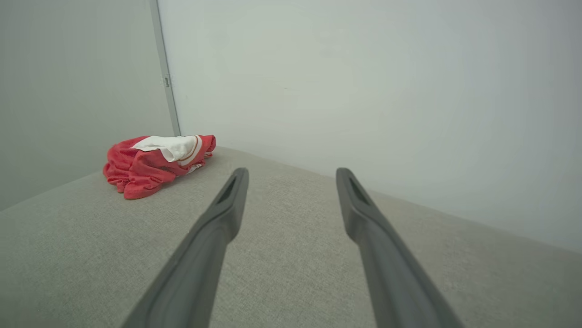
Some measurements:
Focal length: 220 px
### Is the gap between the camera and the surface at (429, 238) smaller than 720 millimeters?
Yep.

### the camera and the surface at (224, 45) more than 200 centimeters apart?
Nope.

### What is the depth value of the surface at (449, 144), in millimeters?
Approximately 468 millimeters.

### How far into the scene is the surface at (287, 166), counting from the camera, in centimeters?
It's about 53 centimeters away.

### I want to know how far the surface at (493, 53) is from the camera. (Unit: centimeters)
Roughly 39 centimeters.

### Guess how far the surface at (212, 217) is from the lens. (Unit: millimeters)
I'd estimate 79 millimeters.

